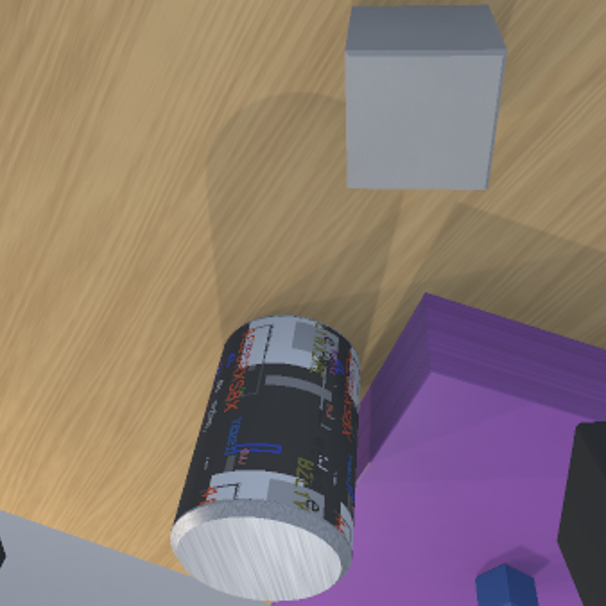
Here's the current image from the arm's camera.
closest to fingertips? the cube near (506, 587) / the box near (504, 452) Answer: The box.
What advance is still needed to bring the fingertips level with the block near (422, 95)? Answer: 118mm.
gripper to the spot at (153, 51) move?? left right up down fwd back Answer: 57mm left / 52mm up / 174mm forward.
How much approach distance remains between the fingertips and the can near (275, 465)? Answer: 112mm.
Operator question: how far should I jog the arm left/right and up/down to center on the block near (422, 95)? Answer: 38mm right / 44mm up.
Need to align with the spot at (434, 65): what's my horizontal and vertical correction? Answer: 41mm right / 54mm up.
Along the line the hand is pointing, how far ahead of the fingertips does the spot at (560, 474) lie? Answer: 151mm.
